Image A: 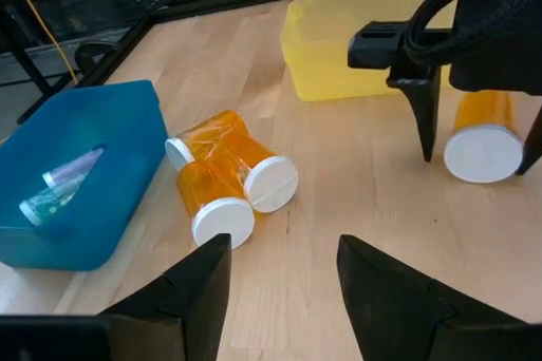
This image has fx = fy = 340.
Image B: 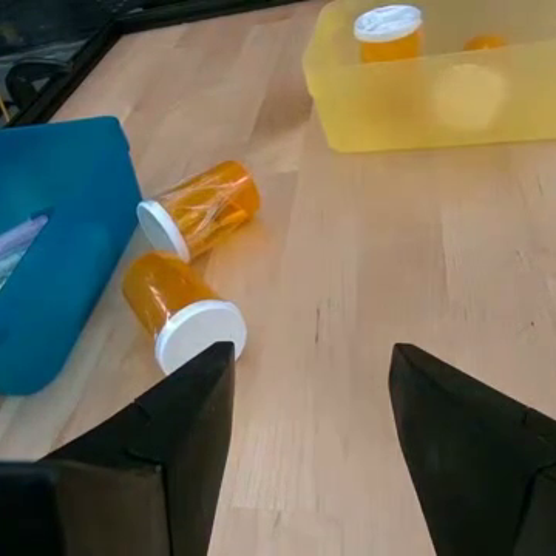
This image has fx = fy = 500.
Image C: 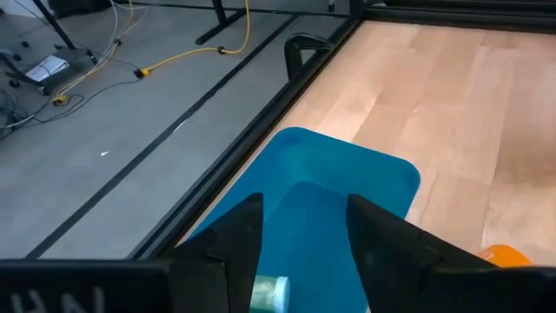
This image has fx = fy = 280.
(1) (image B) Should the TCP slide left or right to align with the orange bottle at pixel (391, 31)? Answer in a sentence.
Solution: To center on the orange bottle at pixel (391, 31), the arm must translate right.
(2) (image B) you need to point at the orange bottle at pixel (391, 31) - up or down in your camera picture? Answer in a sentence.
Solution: As shown by the wrist cam, the gripper reaches the orange bottle at pixel (391, 31) in aim by moving up.
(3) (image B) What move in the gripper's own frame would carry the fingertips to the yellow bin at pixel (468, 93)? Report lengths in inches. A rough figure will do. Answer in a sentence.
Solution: To land the fingertips on the yellow bin at pixel (468, 93), translate the gripper 5 inches to the right, 2 inches up and 9 inches forward.
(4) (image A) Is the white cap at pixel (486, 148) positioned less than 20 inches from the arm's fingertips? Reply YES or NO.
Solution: YES
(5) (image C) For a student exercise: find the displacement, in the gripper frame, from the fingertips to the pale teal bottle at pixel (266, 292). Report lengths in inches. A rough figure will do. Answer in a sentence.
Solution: In the end effector's own frame, reaching the pale teal bottle at pixel (266, 292) takes a move of 1 inch to the left, 4 inches down and 3 inches forward.
